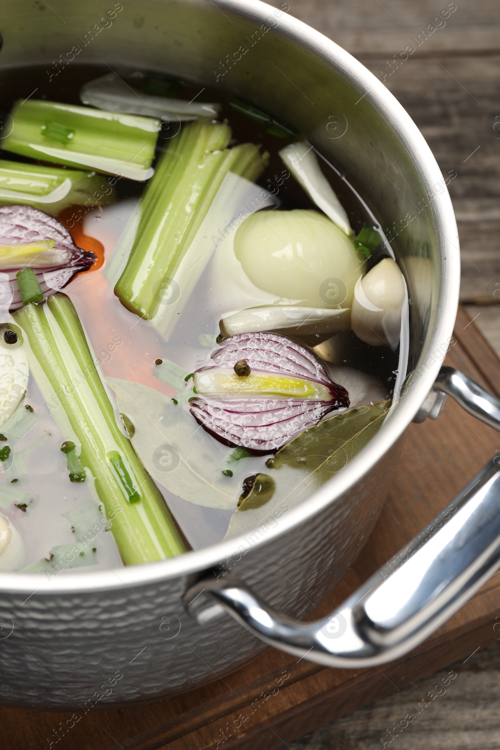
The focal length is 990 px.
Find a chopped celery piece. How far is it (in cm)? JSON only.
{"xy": [97, 433], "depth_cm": 37.3}
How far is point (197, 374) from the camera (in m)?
0.385
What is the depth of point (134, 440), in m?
0.375
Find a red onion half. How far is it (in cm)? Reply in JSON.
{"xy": [263, 407], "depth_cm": 37.9}
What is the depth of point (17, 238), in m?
0.403
